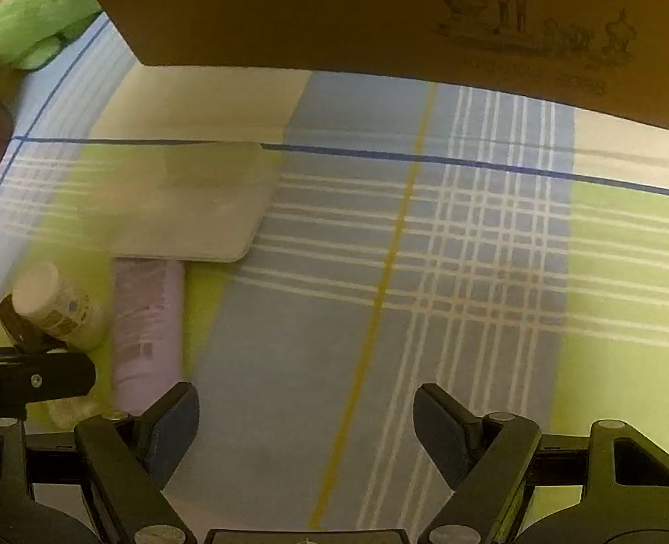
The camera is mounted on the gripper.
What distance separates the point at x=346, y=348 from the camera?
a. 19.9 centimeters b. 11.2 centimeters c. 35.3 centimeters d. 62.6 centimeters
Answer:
a
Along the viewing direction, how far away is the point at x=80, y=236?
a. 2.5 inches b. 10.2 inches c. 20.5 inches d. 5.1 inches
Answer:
b
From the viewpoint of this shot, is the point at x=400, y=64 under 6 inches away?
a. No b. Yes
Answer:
a
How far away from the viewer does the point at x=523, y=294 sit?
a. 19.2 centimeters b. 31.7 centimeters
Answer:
a
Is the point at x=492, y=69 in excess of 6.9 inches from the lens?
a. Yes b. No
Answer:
a
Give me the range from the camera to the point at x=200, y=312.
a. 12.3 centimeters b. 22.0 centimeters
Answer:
b
